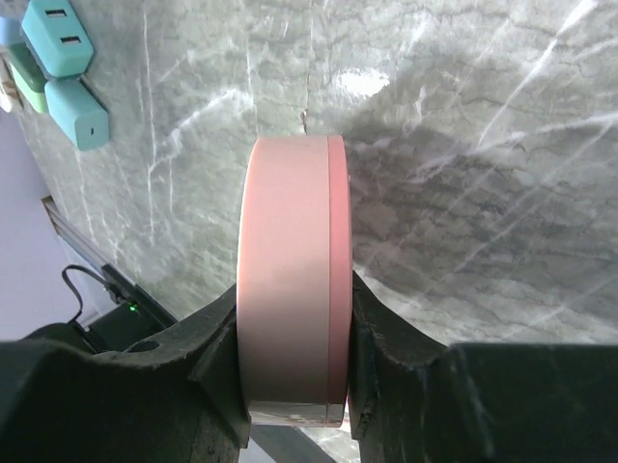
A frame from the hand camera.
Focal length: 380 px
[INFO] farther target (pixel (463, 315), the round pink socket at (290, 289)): pixel (463, 315)
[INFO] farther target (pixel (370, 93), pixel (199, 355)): pixel (370, 93)
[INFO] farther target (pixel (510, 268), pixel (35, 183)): pixel (35, 183)
